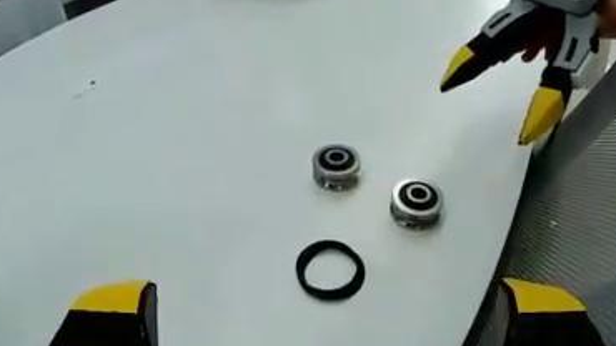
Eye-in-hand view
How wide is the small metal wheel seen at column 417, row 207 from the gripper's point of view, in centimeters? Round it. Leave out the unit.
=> 4
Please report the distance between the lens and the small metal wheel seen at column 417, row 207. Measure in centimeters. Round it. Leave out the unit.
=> 26
